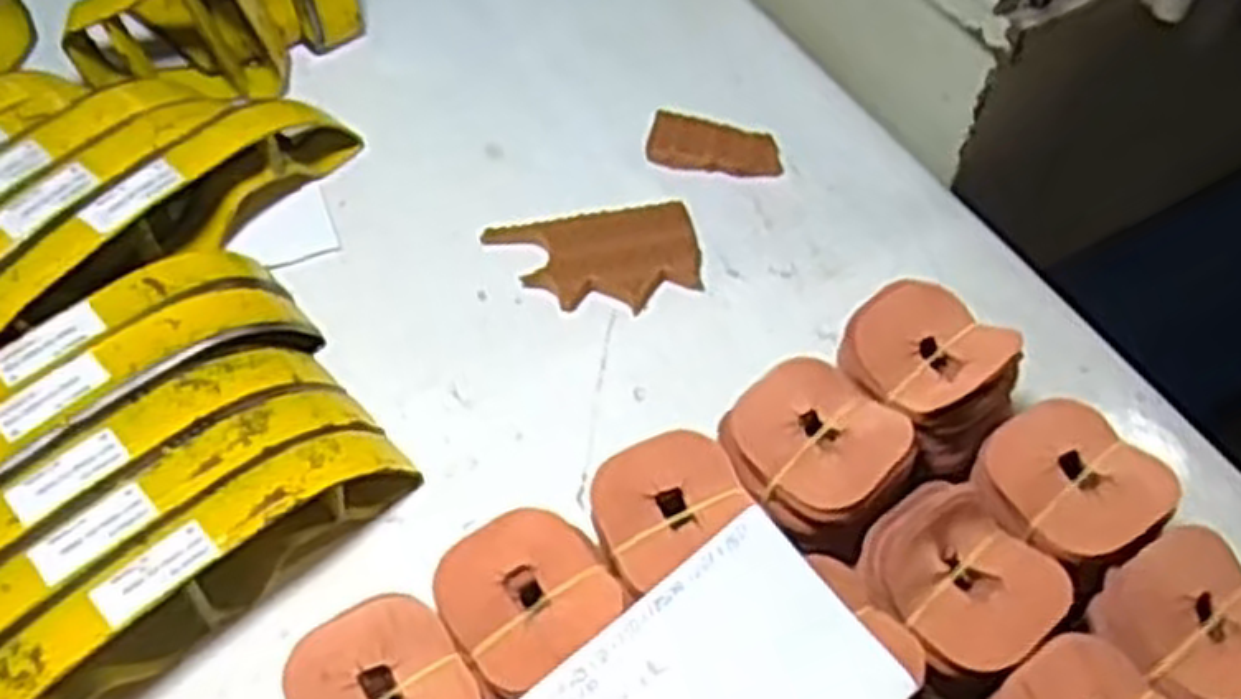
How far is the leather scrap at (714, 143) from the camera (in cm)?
71.7
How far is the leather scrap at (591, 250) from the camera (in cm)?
67.1
